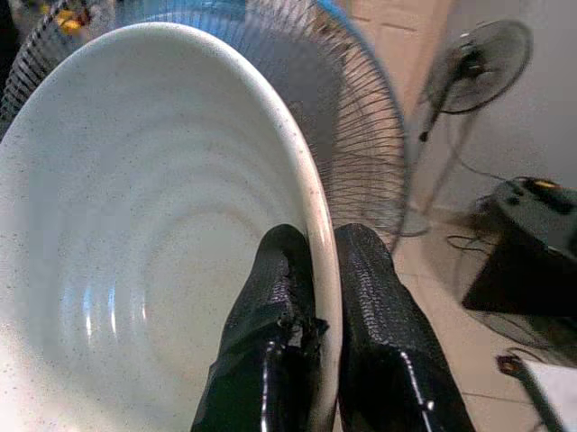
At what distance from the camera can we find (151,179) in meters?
0.14

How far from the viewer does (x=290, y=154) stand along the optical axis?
0.07m

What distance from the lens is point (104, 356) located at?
139mm

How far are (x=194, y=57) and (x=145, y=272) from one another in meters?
0.09

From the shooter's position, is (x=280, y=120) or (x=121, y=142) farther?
(x=121, y=142)

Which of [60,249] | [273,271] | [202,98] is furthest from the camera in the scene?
[60,249]

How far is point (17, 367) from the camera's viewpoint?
13.7 centimetres

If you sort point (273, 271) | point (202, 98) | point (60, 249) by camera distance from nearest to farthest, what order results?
point (273, 271)
point (202, 98)
point (60, 249)

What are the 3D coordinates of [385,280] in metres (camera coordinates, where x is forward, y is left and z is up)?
(0.068, -0.018, -0.013)

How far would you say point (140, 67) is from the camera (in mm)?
111

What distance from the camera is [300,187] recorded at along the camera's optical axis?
0.225 feet

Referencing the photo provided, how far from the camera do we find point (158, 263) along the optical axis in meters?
0.14

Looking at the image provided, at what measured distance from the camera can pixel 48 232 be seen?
14.3 cm

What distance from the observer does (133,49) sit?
0.347 ft

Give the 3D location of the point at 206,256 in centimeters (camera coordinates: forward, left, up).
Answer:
(13.1, 2.9, -1.6)

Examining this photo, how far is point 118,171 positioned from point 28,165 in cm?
3.2

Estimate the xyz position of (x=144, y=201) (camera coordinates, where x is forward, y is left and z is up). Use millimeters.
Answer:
(140, 55, 4)

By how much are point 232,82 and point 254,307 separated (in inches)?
2.11

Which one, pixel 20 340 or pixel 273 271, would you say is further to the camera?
pixel 20 340

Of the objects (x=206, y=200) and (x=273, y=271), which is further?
(x=206, y=200)

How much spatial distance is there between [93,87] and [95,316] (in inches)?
3.39

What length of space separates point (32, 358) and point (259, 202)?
0.351 ft

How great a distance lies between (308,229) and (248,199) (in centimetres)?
5.4
